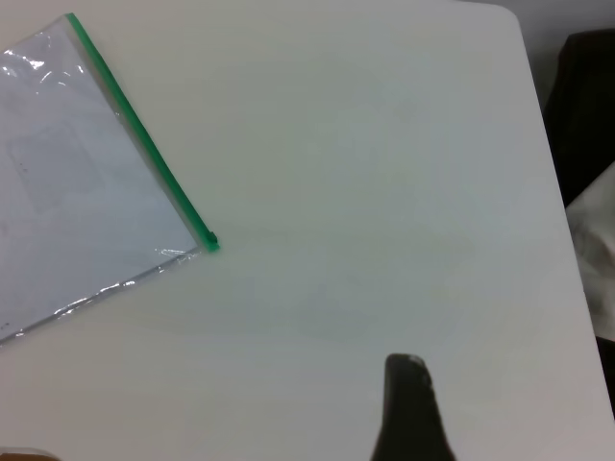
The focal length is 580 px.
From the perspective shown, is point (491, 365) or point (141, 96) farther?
point (141, 96)

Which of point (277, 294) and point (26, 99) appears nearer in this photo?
point (277, 294)

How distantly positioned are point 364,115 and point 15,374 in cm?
40.7

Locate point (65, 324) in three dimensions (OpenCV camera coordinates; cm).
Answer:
(-19.3, 7.3, 48.1)

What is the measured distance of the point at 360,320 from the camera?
0.50m

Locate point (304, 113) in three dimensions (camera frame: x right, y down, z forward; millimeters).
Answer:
(2, -129, 618)

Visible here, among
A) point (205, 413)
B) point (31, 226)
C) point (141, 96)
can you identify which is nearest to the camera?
point (205, 413)

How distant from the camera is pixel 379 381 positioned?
0.47 meters

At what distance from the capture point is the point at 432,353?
19.10 inches

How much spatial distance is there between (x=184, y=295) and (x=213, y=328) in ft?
0.13

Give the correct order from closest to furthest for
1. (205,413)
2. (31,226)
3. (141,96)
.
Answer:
(205,413) < (31,226) < (141,96)

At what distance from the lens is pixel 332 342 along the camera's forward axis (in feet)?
1.59

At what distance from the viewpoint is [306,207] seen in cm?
55.5

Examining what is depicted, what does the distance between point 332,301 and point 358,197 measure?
0.12 m

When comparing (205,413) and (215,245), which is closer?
(205,413)

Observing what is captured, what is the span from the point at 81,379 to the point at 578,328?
412 mm

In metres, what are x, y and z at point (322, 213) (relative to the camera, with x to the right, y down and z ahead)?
(0.019, -0.021, 0.552)

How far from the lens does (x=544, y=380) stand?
0.48 m

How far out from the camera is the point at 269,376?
1.535 ft

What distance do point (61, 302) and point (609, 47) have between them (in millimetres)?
737

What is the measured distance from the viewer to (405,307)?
50.6 cm

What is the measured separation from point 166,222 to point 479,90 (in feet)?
1.22

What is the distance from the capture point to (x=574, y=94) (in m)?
0.82
